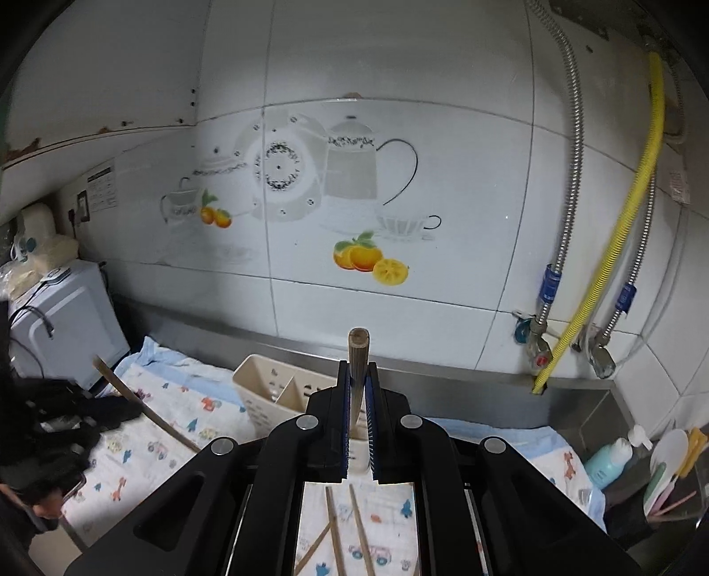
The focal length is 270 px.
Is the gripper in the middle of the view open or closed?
It is closed around a wooden stick.
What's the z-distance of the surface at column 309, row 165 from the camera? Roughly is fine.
Depth: 0.30 metres.
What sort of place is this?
It looks like a kitchen sink or counter area with a tiled wall and a patterned cloth laid out.
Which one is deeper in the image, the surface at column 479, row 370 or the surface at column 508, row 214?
My answer is the surface at column 479, row 370.
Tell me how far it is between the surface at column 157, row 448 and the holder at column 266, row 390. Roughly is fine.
Approximately 0.24 metres.
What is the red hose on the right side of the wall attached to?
There's no red hose; it's yellow.
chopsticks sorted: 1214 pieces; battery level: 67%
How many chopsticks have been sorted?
1214 pieces
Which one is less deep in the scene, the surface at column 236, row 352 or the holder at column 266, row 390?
That's the holder at column 266, row 390.
